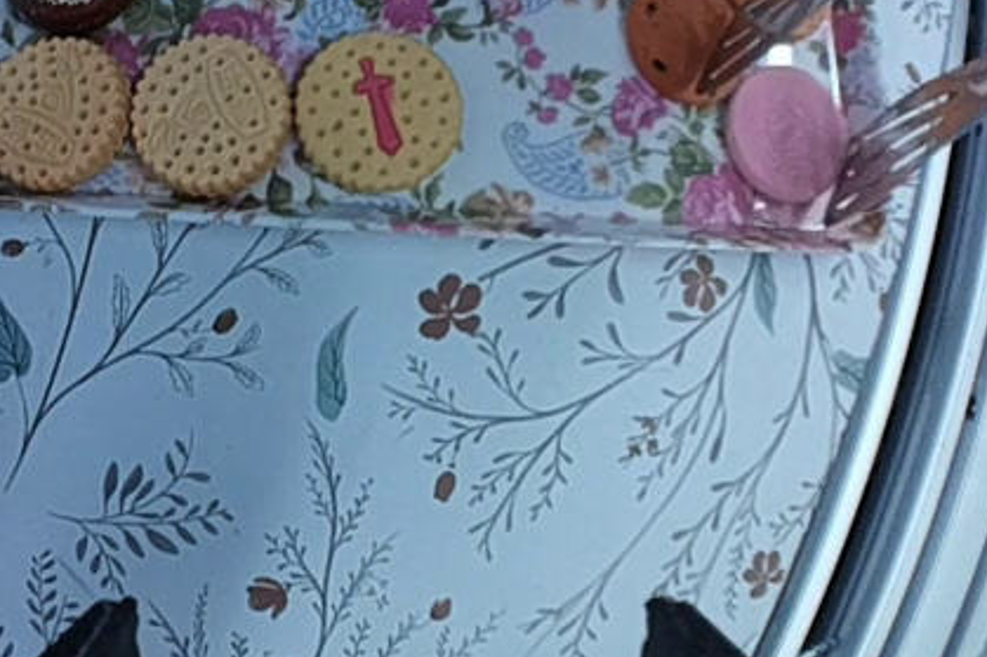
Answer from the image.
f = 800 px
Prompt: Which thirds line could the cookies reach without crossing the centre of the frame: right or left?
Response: Left.

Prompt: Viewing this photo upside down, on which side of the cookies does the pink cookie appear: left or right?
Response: Left.

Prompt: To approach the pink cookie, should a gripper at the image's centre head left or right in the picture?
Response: Right.

